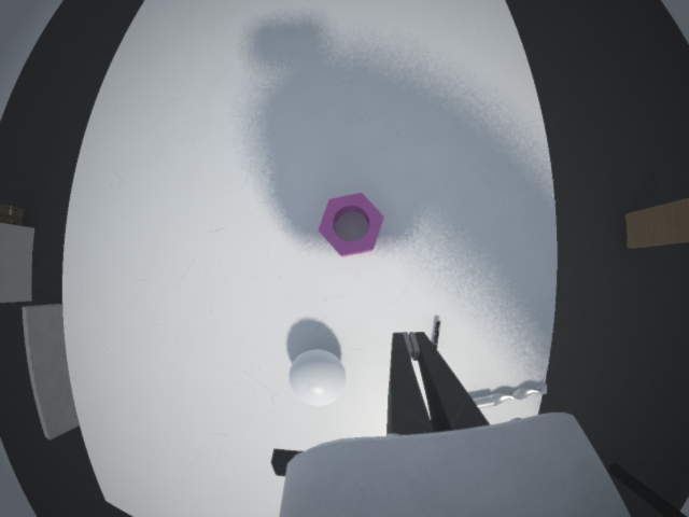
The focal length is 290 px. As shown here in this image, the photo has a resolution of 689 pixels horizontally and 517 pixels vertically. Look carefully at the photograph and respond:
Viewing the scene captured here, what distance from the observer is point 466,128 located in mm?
210

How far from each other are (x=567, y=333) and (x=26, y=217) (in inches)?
144.01

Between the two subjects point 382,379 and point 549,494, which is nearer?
point 549,494

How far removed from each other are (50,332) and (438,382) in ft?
6.958

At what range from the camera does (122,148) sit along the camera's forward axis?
228 millimetres

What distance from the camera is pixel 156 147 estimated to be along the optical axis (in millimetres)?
225

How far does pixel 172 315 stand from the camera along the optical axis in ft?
0.708

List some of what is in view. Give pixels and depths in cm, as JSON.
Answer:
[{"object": "nut", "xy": [351, 207], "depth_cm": 19.7}, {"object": "ball", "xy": [317, 377], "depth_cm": 16.9}, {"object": "bolt", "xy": [436, 333], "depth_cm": 20.0}]

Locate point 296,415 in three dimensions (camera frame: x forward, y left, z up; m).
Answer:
(0.206, 0.038, -0.123)

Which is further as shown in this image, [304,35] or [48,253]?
[48,253]

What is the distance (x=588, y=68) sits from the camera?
44.44 inches

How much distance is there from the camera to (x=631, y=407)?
101.1cm

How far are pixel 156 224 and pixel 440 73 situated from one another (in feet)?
0.932

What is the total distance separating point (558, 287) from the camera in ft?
3.590

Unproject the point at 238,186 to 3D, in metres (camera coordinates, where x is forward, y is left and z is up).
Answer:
(0.217, 0.084, 0.057)

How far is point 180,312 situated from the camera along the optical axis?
0.706 ft

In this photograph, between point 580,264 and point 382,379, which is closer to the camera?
point 382,379

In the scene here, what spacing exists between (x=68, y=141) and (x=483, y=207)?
2.482 metres
